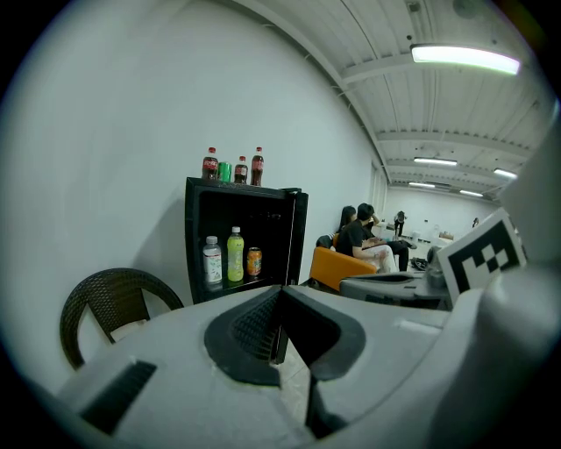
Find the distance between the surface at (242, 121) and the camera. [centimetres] 72.0 centimetres
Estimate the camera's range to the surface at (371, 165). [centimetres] 281.2 centimetres
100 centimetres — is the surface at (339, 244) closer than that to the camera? No
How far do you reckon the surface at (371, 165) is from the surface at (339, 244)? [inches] 105.3 inches
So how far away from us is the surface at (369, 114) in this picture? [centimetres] 189.7 centimetres
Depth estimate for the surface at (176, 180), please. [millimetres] 559 millimetres
